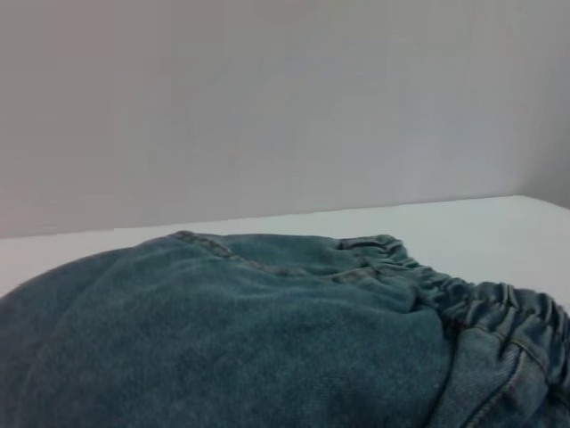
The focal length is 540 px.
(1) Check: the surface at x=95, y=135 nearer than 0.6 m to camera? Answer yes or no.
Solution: Yes
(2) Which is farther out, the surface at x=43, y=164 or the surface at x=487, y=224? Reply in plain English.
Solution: I think the surface at x=487, y=224.
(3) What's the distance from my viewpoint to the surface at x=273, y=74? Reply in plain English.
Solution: 0.429 m from the camera.
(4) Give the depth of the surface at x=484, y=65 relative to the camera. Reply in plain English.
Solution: I'd say 0.570 m.
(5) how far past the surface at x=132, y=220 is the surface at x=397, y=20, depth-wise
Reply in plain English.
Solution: Something like 0.069 m.
